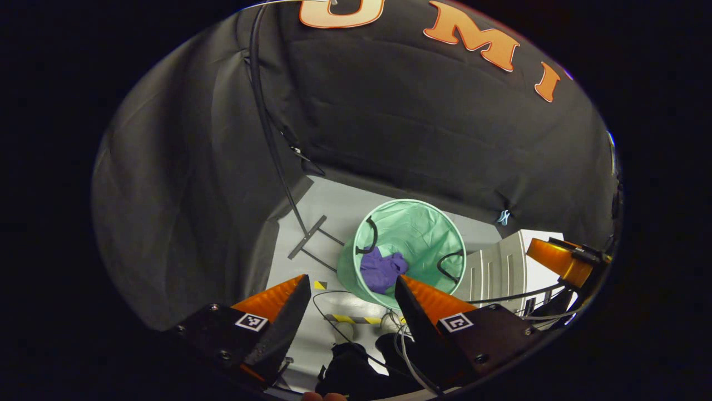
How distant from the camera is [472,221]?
1.10 metres

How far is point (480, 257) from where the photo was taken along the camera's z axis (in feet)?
2.09

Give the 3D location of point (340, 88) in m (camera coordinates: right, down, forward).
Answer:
(-0.051, -0.473, 0.516)

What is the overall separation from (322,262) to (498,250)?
91.0 centimetres

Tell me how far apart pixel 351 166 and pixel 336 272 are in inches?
26.74

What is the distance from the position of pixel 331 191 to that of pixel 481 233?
116.6cm

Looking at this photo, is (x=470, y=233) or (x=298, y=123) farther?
(x=470, y=233)

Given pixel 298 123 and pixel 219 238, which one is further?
pixel 298 123

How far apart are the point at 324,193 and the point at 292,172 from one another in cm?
28.2

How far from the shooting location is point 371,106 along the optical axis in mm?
566

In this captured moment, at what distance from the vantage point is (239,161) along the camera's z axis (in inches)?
26.39

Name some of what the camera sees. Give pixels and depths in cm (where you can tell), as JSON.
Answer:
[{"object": "round green laundry hamper", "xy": [414, 228], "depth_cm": 76.9}, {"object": "purple garment", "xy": [381, 270], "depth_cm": 88.1}, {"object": "black garment-rack pole", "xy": [267, 128]}]

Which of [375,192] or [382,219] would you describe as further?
[375,192]

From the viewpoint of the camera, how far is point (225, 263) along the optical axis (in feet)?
2.15

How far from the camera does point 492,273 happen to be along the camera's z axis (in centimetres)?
52.1

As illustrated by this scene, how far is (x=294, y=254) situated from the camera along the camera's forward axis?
0.97 m

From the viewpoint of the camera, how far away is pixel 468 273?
691mm

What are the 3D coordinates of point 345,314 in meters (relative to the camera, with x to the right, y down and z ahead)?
(-0.050, 0.699, 0.800)
